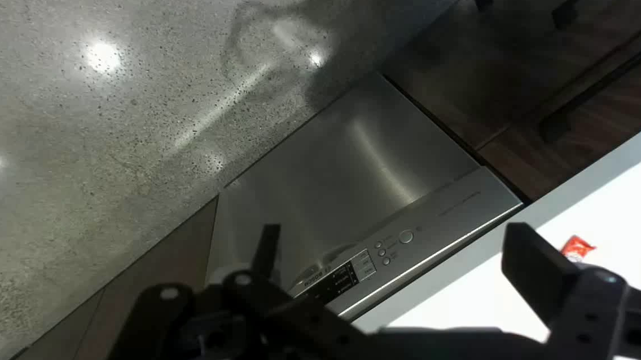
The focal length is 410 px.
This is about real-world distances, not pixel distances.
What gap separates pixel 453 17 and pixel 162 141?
893 mm

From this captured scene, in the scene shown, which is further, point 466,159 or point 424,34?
point 424,34

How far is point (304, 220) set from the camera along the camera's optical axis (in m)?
0.826

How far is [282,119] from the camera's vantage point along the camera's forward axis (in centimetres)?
126.3

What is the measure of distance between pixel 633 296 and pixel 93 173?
1.397 meters

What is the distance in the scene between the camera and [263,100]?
1.227 metres

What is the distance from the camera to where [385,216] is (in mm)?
663

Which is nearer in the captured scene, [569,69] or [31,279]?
[569,69]

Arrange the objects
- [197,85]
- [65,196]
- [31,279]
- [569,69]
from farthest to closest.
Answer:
1. [31,279]
2. [65,196]
3. [197,85]
4. [569,69]

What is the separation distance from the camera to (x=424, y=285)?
52.2 cm

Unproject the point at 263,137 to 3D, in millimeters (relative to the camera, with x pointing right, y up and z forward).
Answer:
(-176, 131, 1284)

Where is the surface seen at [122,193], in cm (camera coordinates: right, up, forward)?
(-63.3, -4.3, 131.5)

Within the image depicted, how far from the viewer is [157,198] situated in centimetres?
134.1

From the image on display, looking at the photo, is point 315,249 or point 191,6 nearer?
point 315,249

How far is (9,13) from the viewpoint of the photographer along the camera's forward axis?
1.028 m

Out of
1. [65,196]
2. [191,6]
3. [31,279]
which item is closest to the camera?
[191,6]

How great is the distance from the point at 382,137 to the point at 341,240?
0.895ft

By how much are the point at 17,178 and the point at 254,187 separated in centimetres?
73.5

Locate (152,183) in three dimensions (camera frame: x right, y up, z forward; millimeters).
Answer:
(-536, -11, 1312)

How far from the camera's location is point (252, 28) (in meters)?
1.127

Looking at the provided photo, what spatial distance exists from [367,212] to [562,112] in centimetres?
31.7

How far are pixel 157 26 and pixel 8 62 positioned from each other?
0.399m

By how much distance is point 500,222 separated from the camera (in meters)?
0.520
